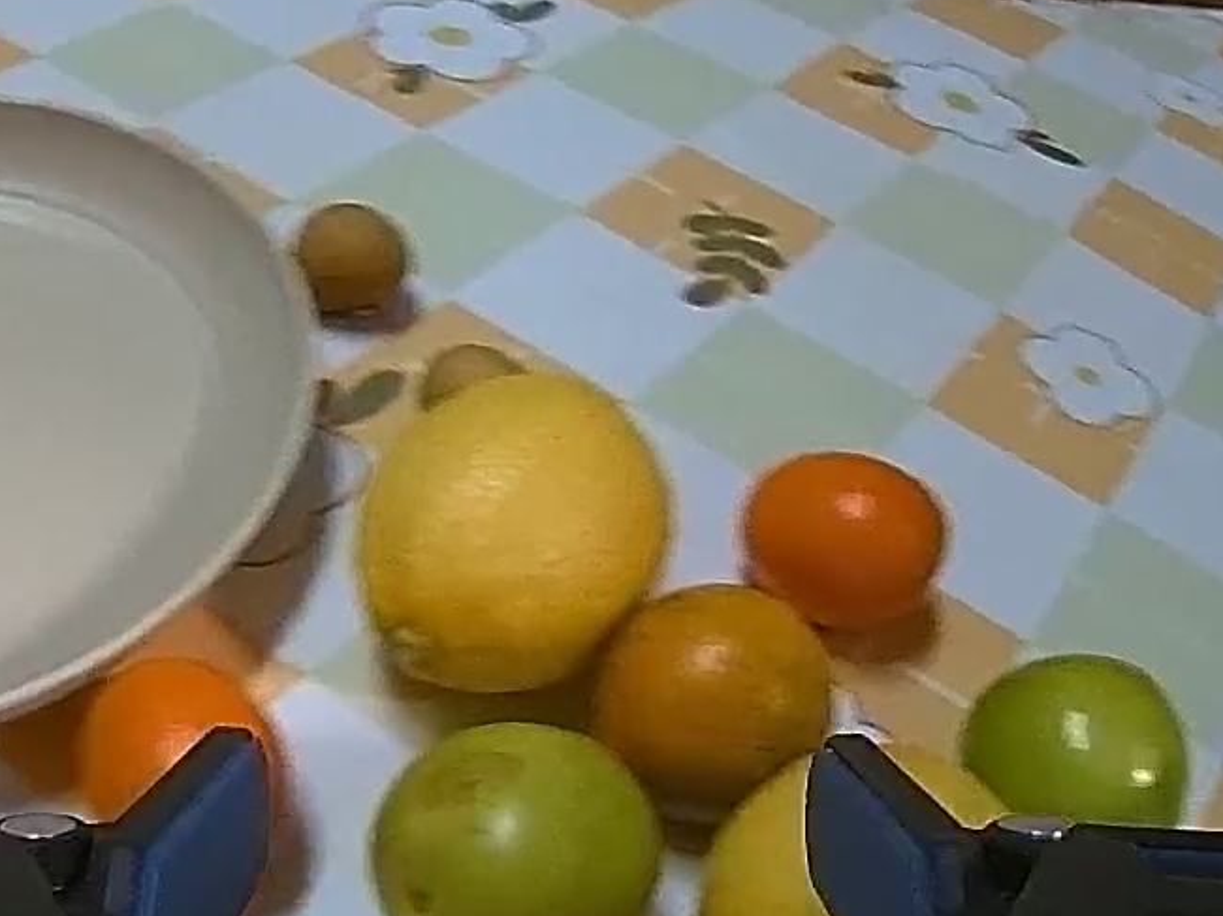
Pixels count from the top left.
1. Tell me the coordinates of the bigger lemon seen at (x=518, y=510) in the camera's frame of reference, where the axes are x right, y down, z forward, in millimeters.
(-2, 14, 247)
